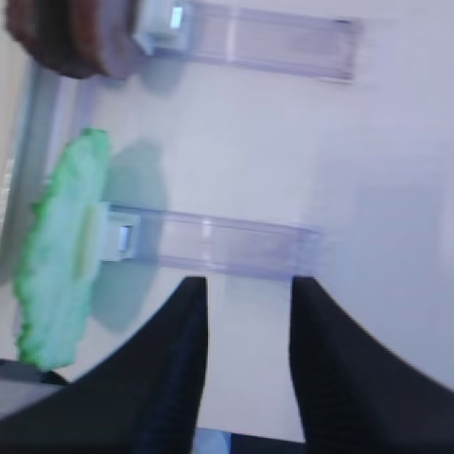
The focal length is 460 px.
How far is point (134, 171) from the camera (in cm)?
28.5
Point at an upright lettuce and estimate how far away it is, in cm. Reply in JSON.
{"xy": [62, 250], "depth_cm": 21.1}
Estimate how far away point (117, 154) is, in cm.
28.5
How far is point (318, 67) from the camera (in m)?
0.28
